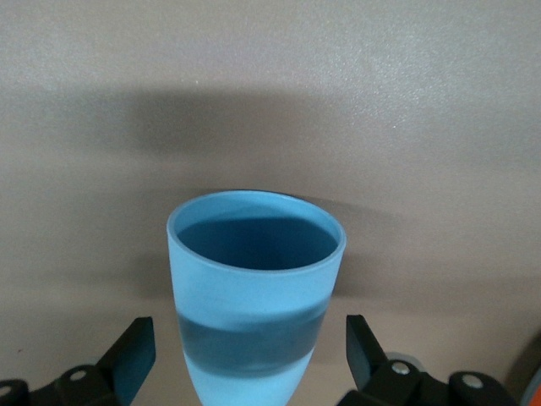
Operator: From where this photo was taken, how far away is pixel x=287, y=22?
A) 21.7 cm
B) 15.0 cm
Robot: B) 15.0 cm
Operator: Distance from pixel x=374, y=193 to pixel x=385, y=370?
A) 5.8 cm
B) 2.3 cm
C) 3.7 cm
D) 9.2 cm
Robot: D) 9.2 cm
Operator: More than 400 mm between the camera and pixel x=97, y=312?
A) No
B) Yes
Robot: A) No
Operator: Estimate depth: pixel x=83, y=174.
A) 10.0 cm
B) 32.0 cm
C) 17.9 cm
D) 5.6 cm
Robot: C) 17.9 cm
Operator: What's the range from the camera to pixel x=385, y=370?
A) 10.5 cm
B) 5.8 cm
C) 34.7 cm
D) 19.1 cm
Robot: A) 10.5 cm
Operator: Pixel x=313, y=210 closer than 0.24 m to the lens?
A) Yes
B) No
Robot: A) Yes
